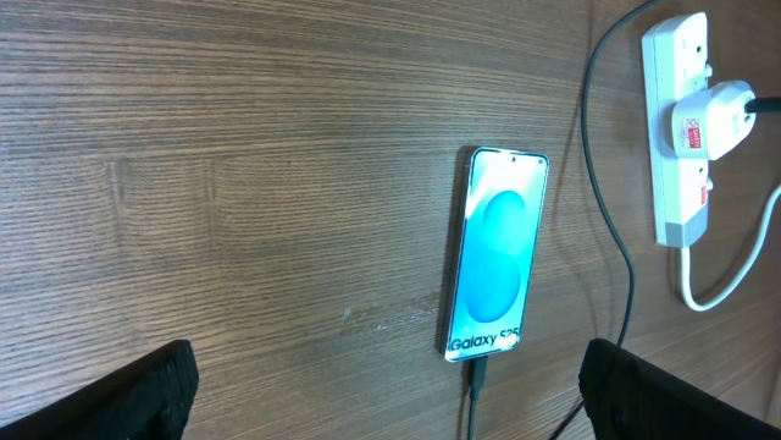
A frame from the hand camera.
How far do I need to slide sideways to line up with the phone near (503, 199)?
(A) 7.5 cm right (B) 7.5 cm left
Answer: (A)
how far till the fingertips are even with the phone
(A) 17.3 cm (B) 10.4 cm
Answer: (A)
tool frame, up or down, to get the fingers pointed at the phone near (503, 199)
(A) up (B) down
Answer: (B)
